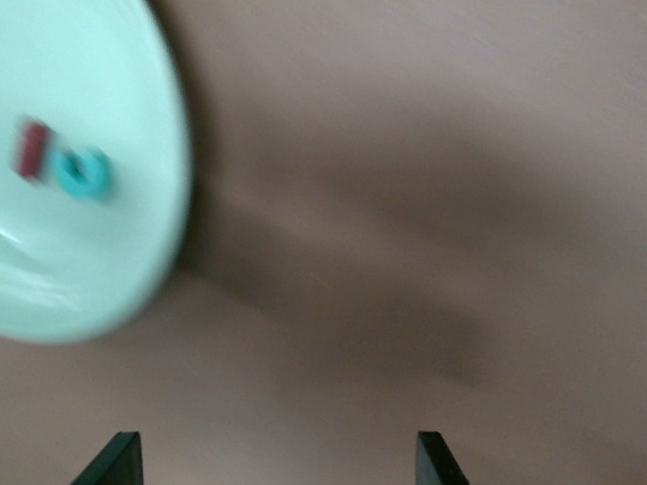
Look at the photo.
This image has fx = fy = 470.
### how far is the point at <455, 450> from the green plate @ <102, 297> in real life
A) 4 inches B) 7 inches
B)

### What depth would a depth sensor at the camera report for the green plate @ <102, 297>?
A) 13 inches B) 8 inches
B)

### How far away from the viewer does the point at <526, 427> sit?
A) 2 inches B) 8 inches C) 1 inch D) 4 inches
B)

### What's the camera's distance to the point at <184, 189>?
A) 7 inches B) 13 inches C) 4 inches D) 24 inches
A)

